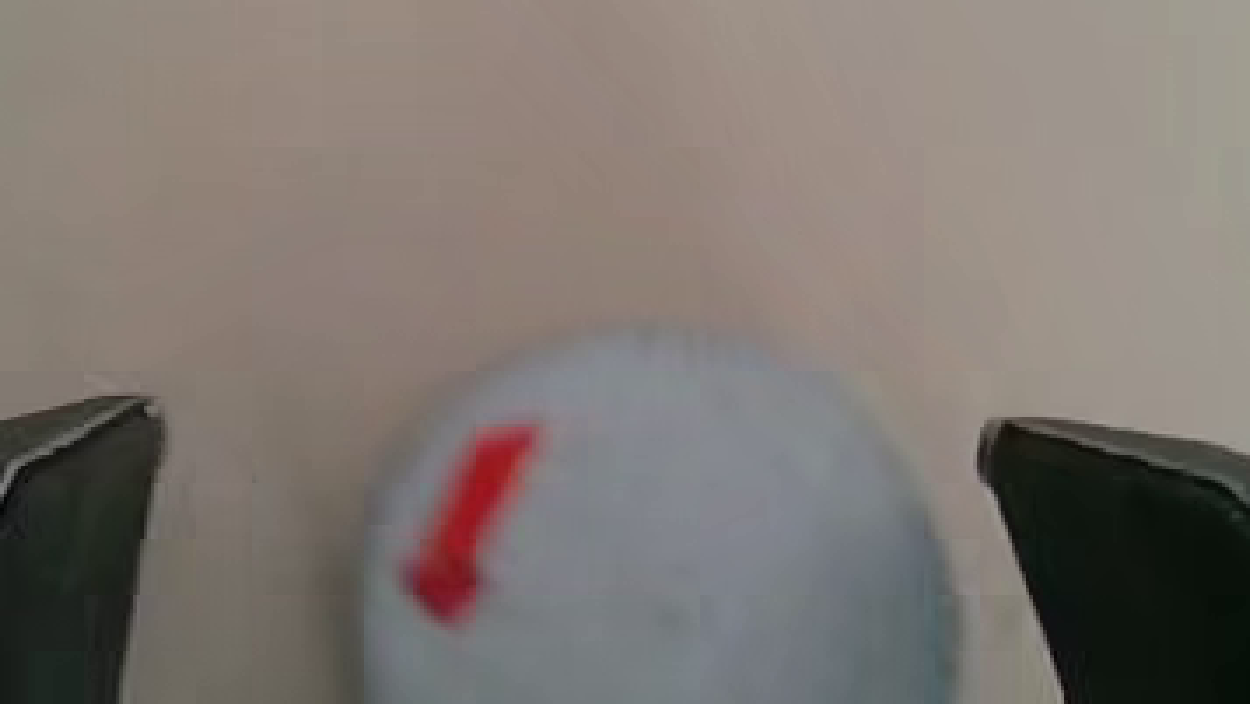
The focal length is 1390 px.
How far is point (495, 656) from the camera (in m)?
0.108
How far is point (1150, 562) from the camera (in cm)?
8.0
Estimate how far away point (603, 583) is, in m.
0.111
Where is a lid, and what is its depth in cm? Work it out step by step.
Pixel: (670, 639)
Endpoints: (362, 646), (957, 646)
Size in pixels = 957 - 362 = 595 px
Actual size: about 4.7 cm
Depth = focal length * actual size / size in pixels = 1390 * 4.7 / 595 = 11.0 cm
